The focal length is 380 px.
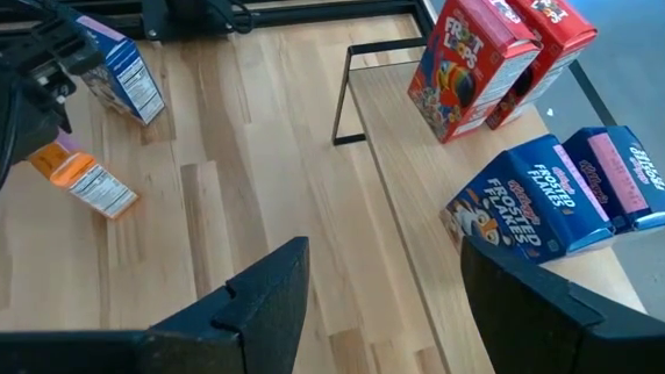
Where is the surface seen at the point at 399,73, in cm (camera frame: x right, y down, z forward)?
(7.3, -12.2, 40.2)

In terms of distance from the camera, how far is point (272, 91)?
0.559 meters

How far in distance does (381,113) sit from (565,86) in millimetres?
1807

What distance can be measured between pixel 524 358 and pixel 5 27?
2.378 ft

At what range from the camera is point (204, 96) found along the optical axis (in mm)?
543

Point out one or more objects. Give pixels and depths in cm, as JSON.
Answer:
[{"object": "blue boxes", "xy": [569, 198], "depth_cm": 21.6}]

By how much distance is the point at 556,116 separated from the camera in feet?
5.499

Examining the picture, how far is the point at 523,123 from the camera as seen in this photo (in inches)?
15.38

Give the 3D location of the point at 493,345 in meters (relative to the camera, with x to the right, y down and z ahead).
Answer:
(0.037, 0.037, 0.085)

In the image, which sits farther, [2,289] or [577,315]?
[2,289]

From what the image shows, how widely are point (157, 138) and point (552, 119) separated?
5.653 ft

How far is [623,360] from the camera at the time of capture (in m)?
0.047

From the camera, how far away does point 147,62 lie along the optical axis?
1.830 feet

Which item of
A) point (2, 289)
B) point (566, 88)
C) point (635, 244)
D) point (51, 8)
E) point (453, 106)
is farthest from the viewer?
point (566, 88)

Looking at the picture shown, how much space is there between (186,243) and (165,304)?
7.2 centimetres

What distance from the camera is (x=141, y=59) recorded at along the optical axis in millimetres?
446

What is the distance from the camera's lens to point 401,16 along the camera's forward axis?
2.123ft

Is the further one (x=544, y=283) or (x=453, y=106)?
(x=453, y=106)
